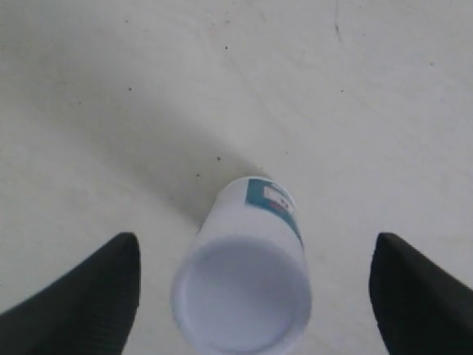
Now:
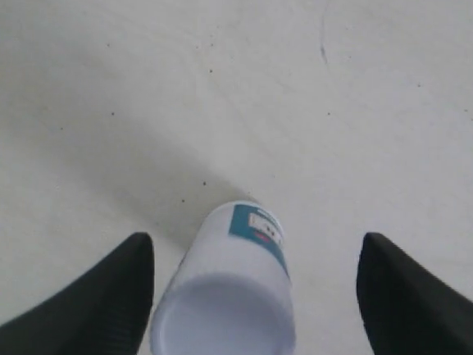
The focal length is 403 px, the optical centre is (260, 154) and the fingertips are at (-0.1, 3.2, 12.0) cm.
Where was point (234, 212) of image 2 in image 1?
[249, 185]
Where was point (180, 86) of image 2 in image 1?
[195, 62]
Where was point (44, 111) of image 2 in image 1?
[62, 86]
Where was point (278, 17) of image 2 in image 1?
out of view
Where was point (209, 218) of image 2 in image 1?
[224, 191]
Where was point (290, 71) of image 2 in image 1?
[304, 49]
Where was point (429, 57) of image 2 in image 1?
[442, 37]
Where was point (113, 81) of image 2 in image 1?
[129, 57]
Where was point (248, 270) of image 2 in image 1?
[266, 234]
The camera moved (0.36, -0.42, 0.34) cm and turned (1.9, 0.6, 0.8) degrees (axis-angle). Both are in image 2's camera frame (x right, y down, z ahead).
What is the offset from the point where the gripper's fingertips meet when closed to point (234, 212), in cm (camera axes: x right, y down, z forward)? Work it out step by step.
Match in image 1: (249, 185)
Lens distortion: small
With the camera's turn undone = (249, 185) rotated by (-1.9, -0.6, -0.8) degrees = (245, 199)
Shift in y = 199 - 212 = -13 px
Pixels from centre = 199 - 154 = 45 px
Depth = (focal length · move down - pixels from centre · move ahead) / shift = (403 · (-0.42) - 45 · 0.34) / (-13) = (-169.26 - 15.3) / (-13) = -184.56 / (-13) = 14.2 cm
Right of the camera = (x - centre x) · depth / focal length = (234 - 260) · 14.2 / 403 = -0.9 cm
Down from the camera = (y - centre y) · depth / focal length = (212 - 154) · 14.2 / 403 = 2.0 cm
From the fingertips = (right, down, depth) - fingertips = (-0.9, 2.0, 14.2) - (-0.1, 3.2, 12.0) = (-0.8, -1.2, 2.2) cm
Would closing now pinch that exact spot? no
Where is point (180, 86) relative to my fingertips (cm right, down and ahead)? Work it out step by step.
Match in image 1: (195, 62)
Lens distortion: small
With the camera's turn undone = (195, 62) rotated by (-1.9, -0.6, -0.8) degrees = (190, 77)
Shift in x = 190 - 180 = 10 px
Pixels from centre = 190 - 260 = -70 px
Depth = (focal length · move right - pixels from centre · move ahead) / shift = (403 · 0.36 - (-70) · 0.34) / 10 = (145.08 - (-23.8)) / 10 = 168.88 / 10 = 16.9 cm
Right of the camera = (x - centre x) · depth / focal length = (180 - 260) · 16.9 / 403 = -3.4 cm
Down from the camera = (y - centre y) · depth / focal length = (86 - 154) · 16.9 / 403 = -2.9 cm
From the fingertips = (right, down, depth) - fingertips = (-3.4, -2.9, 16.9) - (-0.1, 3.2, 12.0) = (-3.3, -6.1, 4.9) cm
Would closing now pinch that exact spot? no
